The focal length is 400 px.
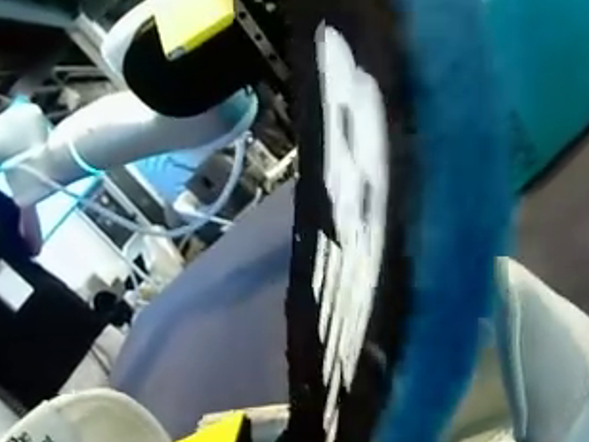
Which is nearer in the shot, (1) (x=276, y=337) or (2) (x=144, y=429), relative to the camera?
(2) (x=144, y=429)

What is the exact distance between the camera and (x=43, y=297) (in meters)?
0.871

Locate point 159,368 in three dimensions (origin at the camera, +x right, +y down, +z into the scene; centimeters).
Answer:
(-20.1, 21.4, 54.4)

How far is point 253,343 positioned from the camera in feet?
1.339

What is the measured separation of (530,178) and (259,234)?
49.7cm

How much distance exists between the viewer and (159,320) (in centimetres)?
74.5

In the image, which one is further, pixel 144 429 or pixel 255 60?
pixel 255 60

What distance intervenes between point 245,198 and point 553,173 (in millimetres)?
2562

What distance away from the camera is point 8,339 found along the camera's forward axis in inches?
30.13

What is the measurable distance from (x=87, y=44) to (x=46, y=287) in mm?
6400

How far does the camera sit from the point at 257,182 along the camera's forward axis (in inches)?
118.37

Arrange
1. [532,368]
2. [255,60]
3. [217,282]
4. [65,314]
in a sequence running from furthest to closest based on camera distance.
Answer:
[65,314] → [217,282] → [255,60] → [532,368]

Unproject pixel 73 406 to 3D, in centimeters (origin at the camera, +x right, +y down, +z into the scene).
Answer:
(-7.1, 5.7, 10.5)

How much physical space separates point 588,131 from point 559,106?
0.042 metres

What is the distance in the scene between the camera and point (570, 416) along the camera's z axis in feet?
0.240

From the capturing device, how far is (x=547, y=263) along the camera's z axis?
0.712ft

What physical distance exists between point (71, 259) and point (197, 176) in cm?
184.1

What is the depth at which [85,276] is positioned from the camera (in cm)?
351.4

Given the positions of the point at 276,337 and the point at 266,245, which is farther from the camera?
the point at 266,245

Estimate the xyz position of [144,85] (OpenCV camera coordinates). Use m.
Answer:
(-0.084, -0.079, 0.209)

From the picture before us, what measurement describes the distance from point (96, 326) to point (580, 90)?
3.609 feet

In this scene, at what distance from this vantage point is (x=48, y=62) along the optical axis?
18.803 feet

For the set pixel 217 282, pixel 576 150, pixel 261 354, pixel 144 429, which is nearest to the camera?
pixel 144 429
